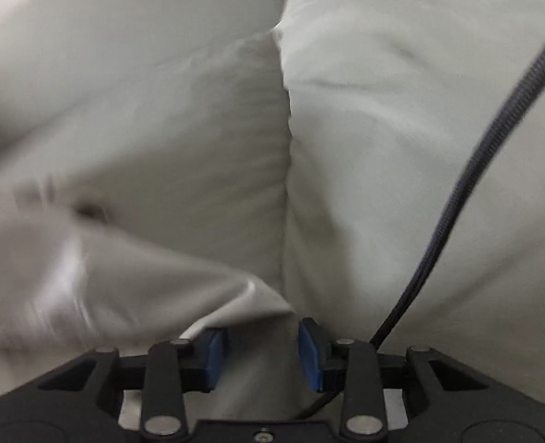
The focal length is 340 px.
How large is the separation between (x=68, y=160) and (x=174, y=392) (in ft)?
1.168

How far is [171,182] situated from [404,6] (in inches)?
8.08

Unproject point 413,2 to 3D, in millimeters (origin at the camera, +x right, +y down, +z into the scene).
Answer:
(94, -150, 184)

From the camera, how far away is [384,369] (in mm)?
84

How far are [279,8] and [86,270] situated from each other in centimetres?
41.3

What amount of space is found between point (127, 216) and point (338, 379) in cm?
19.1

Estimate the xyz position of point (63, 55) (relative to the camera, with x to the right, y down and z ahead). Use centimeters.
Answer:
(-34.0, -28.2, 44.4)

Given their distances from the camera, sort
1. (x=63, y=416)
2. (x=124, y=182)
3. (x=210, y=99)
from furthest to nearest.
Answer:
1. (x=210, y=99)
2. (x=124, y=182)
3. (x=63, y=416)

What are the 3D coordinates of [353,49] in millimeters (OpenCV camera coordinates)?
(53, -114, 203)

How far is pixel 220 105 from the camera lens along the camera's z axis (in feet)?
0.948

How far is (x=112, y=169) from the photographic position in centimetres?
27.9

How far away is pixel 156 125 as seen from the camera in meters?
0.302

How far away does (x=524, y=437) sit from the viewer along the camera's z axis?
0.138ft

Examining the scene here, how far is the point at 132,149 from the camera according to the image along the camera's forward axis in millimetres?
290

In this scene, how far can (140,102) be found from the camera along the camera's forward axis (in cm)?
34.8

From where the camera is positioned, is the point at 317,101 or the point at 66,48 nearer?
the point at 317,101

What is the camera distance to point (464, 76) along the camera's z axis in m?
0.132

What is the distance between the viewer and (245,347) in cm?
12.8

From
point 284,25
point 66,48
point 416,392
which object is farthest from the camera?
point 66,48

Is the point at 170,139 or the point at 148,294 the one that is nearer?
the point at 148,294

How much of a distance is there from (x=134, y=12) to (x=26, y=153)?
0.261 meters

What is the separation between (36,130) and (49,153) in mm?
132

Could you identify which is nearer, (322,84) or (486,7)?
(486,7)
